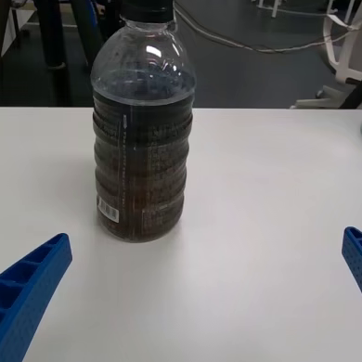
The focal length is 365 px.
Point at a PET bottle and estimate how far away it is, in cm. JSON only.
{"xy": [142, 128], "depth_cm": 22.5}
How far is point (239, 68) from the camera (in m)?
2.981
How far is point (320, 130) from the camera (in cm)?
47.2
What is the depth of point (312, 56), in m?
3.461
